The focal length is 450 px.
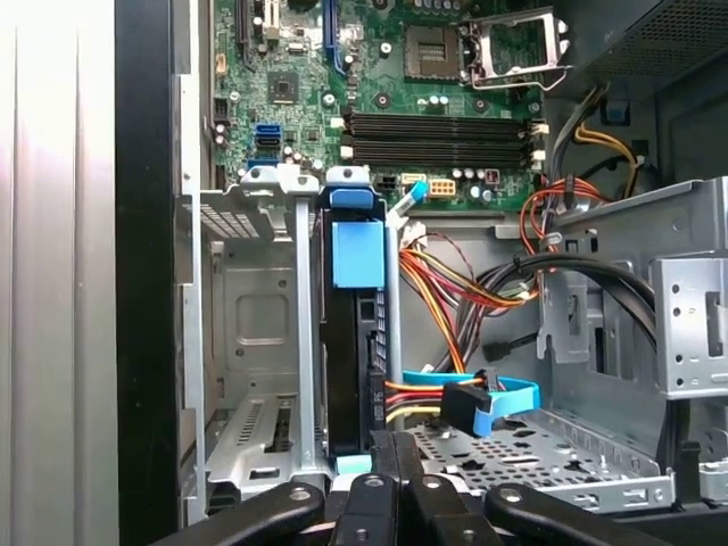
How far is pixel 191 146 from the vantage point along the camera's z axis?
0.533ft

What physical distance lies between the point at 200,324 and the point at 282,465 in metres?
0.073

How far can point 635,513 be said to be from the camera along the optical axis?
179mm

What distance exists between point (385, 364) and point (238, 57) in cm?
24.9

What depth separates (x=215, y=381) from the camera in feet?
1.006

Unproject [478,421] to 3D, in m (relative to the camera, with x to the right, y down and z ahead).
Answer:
(0.035, 0.044, 0.138)

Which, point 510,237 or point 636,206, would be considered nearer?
point 636,206

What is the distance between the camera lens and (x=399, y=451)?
0.454ft

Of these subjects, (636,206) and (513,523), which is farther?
(636,206)

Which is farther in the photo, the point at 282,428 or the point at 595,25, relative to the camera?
the point at 595,25

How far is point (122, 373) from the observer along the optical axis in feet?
0.490

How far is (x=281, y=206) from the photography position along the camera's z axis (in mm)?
212

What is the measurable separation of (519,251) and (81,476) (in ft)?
1.170

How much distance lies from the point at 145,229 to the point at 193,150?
0.034 metres

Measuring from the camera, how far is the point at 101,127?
12.53 inches

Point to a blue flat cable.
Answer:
[506,398]

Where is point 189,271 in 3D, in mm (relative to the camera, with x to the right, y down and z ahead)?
(-64, -3, 164)

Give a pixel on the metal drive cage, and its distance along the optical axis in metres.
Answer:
[257,297], 0.324 metres

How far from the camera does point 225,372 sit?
0.317m

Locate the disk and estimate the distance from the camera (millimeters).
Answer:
(347,364), 181 millimeters
